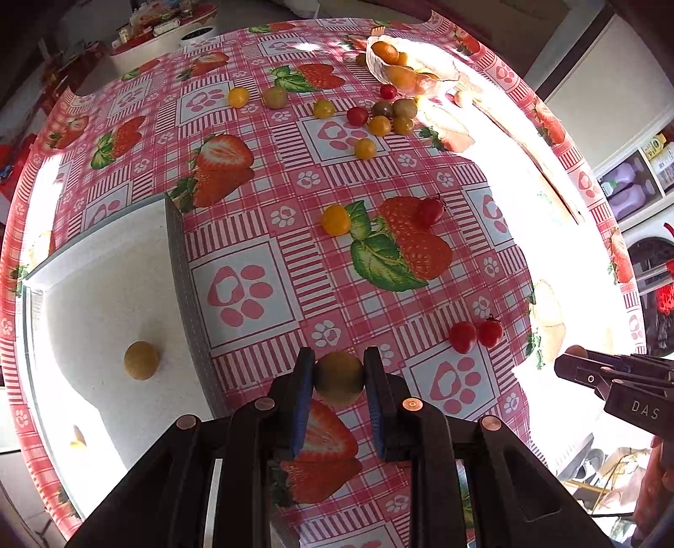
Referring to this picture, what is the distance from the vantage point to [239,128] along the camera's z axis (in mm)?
207

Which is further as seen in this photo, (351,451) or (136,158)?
(136,158)

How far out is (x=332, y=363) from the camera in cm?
11.0

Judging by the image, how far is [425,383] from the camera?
0.17 meters

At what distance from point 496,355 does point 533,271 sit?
10.1 centimetres

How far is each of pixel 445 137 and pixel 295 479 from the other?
348 mm

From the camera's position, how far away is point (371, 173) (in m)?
0.21

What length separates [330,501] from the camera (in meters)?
0.14

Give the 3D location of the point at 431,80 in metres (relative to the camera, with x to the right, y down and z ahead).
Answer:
(0.100, -0.226, 0.204)

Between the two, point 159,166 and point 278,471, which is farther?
point 159,166

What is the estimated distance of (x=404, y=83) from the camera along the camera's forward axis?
0.22m

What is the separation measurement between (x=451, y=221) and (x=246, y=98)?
9.45 inches

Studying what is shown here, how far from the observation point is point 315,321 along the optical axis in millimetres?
173

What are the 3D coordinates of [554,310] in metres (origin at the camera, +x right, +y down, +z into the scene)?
(0.227, 0.024, 0.204)

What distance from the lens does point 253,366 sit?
6.32 inches

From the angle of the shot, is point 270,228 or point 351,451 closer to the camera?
point 351,451

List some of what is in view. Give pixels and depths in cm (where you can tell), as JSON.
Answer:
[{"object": "white tray", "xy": [101, 295]}, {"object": "greenish tomato", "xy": [339, 378], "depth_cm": 10.7}]

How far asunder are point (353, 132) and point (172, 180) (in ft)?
0.58
